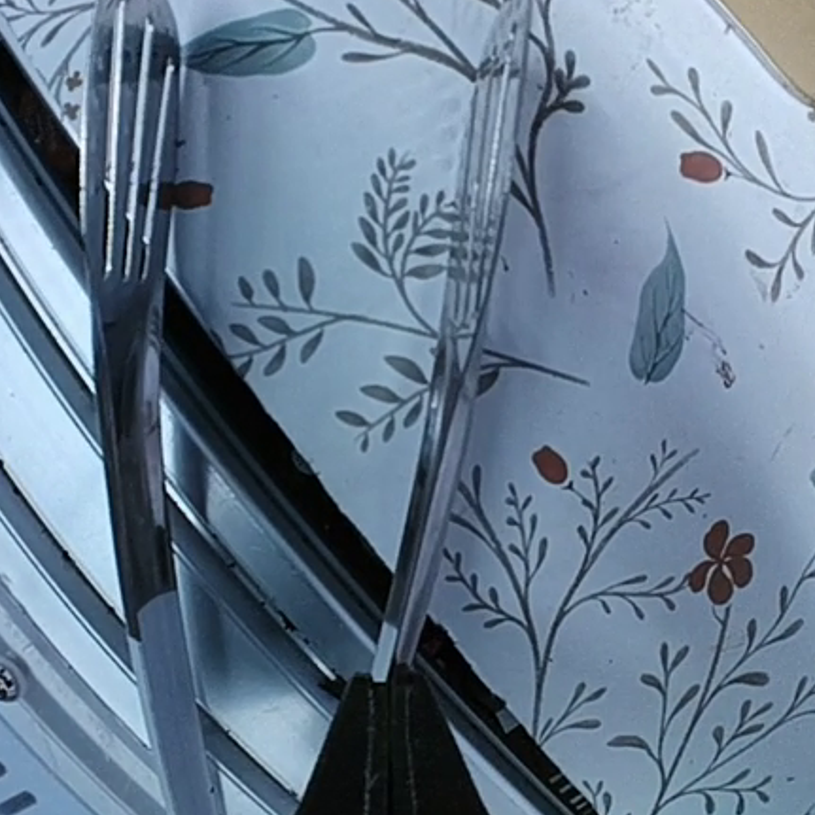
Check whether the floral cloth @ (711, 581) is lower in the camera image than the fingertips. no
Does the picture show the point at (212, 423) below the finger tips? no
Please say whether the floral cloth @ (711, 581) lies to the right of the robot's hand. yes
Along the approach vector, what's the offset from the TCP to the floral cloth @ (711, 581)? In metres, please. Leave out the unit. 0.030
